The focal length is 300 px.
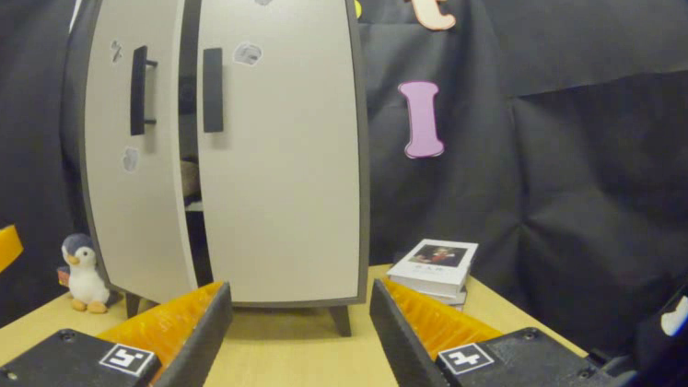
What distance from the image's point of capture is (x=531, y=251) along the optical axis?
980 mm

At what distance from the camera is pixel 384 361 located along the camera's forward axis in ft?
1.409

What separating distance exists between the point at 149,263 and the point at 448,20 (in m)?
1.304

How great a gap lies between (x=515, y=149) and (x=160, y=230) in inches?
45.27

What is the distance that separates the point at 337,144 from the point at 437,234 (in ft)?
2.523

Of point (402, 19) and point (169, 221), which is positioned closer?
point (169, 221)

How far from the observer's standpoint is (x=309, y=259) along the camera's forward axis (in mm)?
458

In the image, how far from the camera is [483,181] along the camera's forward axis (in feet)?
3.409

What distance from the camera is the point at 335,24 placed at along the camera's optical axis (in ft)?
1.321

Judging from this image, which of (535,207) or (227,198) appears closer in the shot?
(227,198)

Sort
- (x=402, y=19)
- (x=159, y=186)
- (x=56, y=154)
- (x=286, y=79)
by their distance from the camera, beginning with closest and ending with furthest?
(x=159, y=186), (x=286, y=79), (x=56, y=154), (x=402, y=19)

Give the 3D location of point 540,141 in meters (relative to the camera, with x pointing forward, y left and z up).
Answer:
(0.889, -0.730, 0.188)

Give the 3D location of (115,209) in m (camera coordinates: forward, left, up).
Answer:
(0.366, 0.359, -0.039)

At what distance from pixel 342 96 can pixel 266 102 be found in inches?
4.55

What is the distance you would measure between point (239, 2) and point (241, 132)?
25.7 cm

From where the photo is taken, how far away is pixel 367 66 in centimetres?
94.4

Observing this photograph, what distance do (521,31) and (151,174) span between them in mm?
1262

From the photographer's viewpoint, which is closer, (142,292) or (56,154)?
(142,292)

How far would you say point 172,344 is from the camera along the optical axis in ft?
0.274

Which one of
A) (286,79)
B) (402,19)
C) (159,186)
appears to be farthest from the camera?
(402,19)

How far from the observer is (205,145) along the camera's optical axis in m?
0.400

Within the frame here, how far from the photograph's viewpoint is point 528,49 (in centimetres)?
81.7

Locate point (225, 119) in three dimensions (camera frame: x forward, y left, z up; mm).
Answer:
(399, 175, 124)
